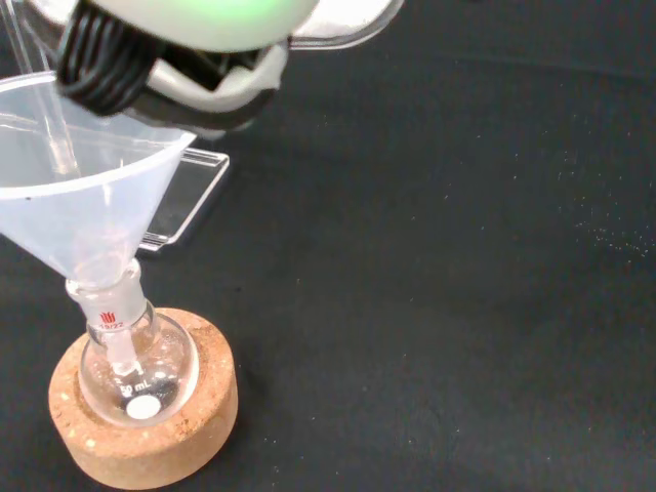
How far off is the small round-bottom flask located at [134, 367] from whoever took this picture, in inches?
10.0 inches
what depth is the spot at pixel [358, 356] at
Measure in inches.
12.6 inches
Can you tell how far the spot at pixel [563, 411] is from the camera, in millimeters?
299 millimeters
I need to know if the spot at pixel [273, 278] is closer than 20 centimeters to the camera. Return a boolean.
false
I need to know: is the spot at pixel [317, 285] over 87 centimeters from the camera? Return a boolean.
false
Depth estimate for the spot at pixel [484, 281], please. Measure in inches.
14.2 inches
